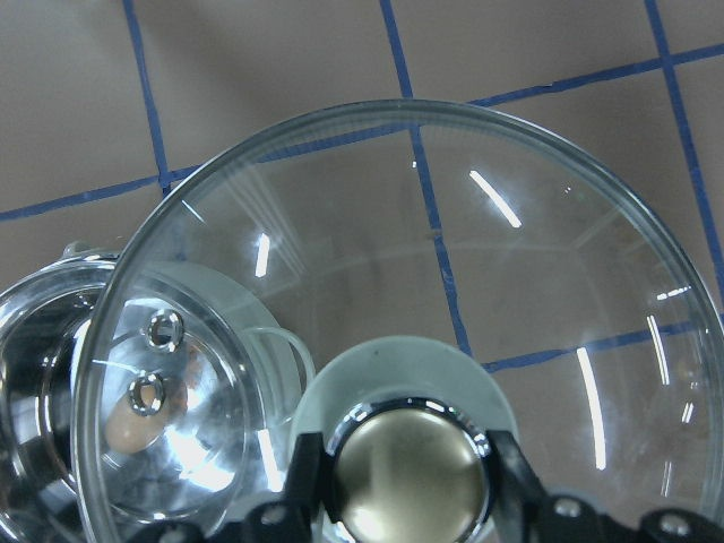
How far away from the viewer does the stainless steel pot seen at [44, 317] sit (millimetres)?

406 millimetres.

